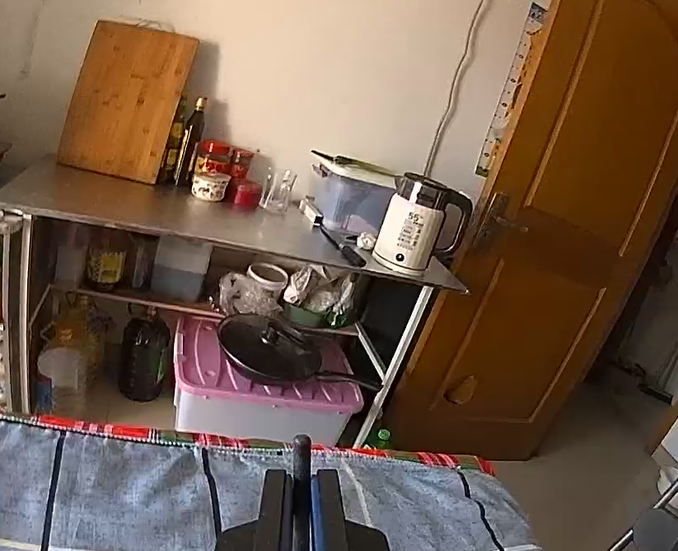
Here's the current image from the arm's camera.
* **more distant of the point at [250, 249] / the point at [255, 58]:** The point at [255, 58]
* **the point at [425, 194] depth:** 1.2 m
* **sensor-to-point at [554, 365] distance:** 1.8 m
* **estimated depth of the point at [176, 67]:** 1.3 m
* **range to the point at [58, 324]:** 1.3 m
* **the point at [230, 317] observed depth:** 1.4 m
